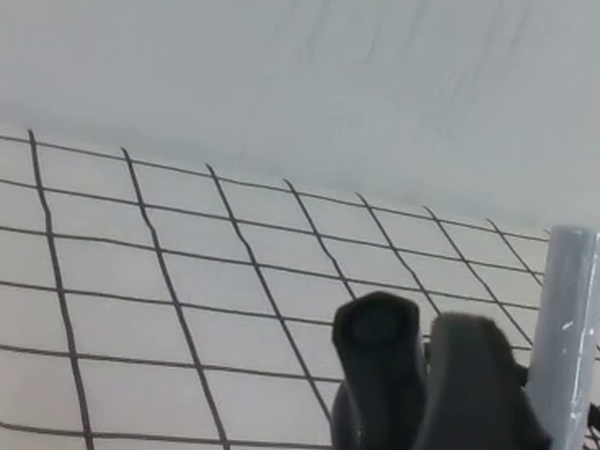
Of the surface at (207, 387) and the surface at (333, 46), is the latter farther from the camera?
yes

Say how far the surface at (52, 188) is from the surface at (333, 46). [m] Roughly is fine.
0.17

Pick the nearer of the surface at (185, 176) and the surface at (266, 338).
surface at (266, 338)

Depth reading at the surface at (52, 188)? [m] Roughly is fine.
0.47

